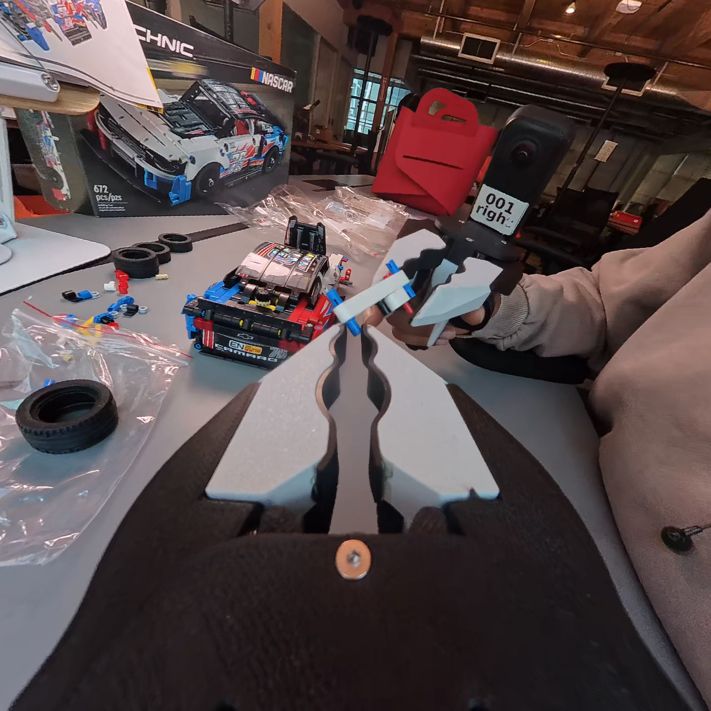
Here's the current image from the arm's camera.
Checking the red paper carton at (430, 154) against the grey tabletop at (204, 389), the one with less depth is the grey tabletop.
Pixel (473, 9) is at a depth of 485.3 centimetres.
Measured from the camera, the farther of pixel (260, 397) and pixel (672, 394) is pixel (672, 394).
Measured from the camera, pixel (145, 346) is 25.0 centimetres away.
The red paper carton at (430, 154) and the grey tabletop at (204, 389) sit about 99.3 centimetres from each other.
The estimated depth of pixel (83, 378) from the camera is 21.9 centimetres.
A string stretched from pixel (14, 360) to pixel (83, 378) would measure 4.1 centimetres.
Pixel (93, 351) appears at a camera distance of 23.0 centimetres.
